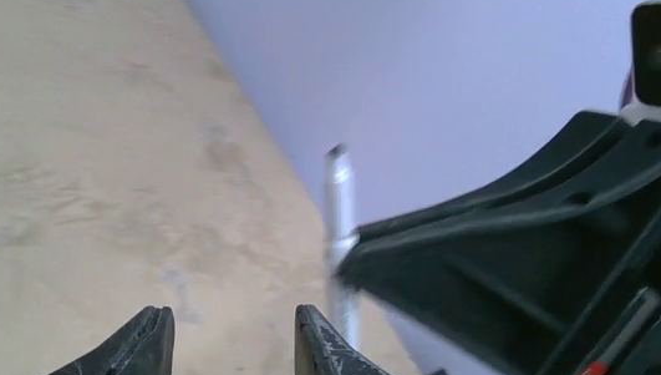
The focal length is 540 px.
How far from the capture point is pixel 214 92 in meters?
0.747

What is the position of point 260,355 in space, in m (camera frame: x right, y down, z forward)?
(-0.068, 0.163, 0.506)

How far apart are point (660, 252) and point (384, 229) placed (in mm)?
94

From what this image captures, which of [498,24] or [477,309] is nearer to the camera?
[477,309]

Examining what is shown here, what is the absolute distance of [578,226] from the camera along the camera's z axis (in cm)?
19.3

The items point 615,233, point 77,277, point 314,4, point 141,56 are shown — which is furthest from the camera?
point 314,4

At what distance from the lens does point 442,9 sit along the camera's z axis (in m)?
0.748

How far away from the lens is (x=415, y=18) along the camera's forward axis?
0.762 meters

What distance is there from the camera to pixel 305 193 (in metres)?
0.789

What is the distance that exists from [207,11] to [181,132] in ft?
1.105

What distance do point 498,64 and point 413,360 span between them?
411 mm

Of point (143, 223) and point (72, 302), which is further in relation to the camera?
point (143, 223)

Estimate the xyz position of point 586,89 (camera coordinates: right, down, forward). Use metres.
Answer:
(0.305, -0.116, 0.699)

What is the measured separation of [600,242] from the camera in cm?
19.2

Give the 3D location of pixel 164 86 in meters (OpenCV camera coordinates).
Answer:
(-0.205, -0.124, 0.651)

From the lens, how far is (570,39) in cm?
70.1

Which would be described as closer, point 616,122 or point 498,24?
point 616,122

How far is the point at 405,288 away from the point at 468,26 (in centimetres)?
62.7

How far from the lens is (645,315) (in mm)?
186

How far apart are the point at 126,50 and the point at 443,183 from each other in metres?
0.451

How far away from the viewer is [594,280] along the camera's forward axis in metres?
0.189

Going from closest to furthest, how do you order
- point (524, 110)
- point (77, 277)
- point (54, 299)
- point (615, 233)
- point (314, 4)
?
point (615, 233)
point (54, 299)
point (77, 277)
point (524, 110)
point (314, 4)

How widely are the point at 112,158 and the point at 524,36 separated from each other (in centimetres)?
52.3
